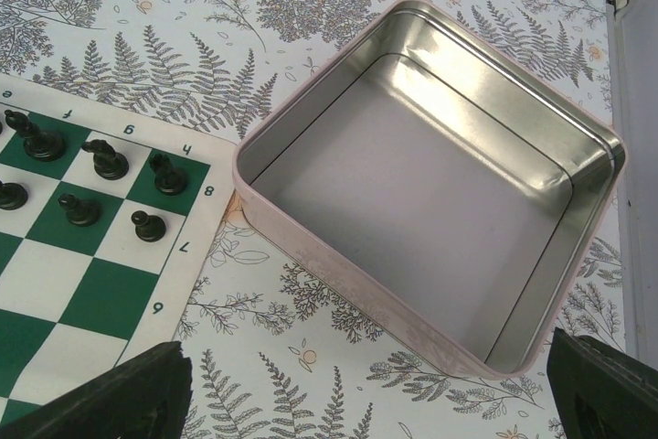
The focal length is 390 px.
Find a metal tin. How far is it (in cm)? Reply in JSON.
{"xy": [426, 174], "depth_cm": 27.9}
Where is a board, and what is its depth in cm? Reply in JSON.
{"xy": [87, 287], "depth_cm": 21.0}
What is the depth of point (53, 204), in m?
0.222
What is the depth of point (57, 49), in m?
0.256
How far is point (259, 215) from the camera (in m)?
0.216
